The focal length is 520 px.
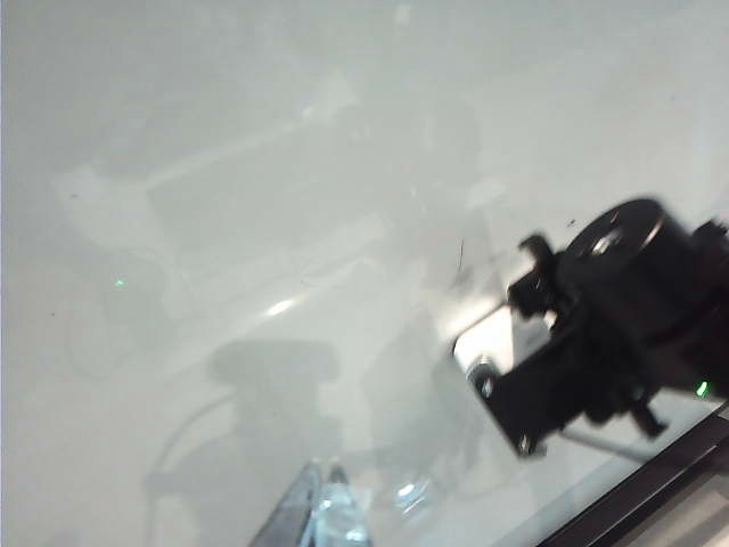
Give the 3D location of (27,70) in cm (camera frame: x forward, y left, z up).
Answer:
(22.6, 15.1, 8.9)

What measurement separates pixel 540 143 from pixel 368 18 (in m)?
0.171

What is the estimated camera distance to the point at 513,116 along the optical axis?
0.370 m

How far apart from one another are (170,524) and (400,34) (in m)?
0.363

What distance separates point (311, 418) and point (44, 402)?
0.176 m

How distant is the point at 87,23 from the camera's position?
0.230m

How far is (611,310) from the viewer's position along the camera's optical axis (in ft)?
0.921

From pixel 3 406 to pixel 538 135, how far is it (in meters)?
0.384

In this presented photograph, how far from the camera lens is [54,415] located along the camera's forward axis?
0.297 meters

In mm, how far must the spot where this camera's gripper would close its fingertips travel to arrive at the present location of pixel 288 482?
347

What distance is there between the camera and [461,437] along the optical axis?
50.3 cm

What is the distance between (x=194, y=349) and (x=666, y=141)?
436 millimetres

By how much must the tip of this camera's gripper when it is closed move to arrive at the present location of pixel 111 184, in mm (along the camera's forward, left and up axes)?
(166, 123, 84)

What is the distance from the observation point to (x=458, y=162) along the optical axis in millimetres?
363

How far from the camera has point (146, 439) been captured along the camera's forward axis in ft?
1.090

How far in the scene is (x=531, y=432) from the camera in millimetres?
351

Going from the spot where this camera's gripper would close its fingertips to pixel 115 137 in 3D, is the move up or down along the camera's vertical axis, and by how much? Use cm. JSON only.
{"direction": "up", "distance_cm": 10.5}

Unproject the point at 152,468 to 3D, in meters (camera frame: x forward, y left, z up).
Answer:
(0.344, 0.147, -0.128)

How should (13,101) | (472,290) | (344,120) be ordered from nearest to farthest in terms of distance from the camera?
(13,101) < (344,120) < (472,290)

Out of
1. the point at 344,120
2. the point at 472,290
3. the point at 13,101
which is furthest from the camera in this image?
the point at 472,290

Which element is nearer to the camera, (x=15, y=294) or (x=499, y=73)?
(x=15, y=294)

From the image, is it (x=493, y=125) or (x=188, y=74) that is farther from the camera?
(x=493, y=125)

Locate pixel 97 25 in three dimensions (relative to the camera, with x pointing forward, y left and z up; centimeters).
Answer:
(23.2, 12.4, 11.1)

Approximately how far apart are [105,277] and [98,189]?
48 mm

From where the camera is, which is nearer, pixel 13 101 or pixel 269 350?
pixel 13 101

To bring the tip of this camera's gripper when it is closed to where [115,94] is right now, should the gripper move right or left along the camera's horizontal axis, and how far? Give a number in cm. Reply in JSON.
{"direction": "left", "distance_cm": 11.3}

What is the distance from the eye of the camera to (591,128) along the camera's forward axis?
0.414 m
